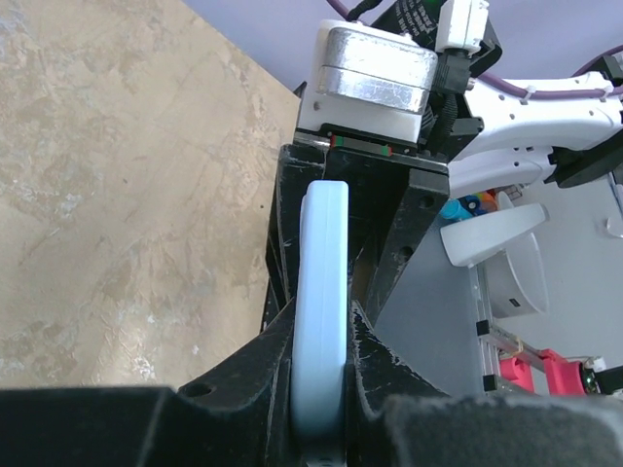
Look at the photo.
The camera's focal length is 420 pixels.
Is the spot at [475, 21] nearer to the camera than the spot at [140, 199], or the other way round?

The spot at [475, 21].

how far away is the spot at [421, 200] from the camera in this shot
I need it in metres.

Roughly 0.205 m.

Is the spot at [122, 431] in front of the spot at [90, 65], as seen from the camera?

Yes.

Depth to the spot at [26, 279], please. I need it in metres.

Roughly 0.354 m.

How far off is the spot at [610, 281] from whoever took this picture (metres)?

Roughly 2.145 m.

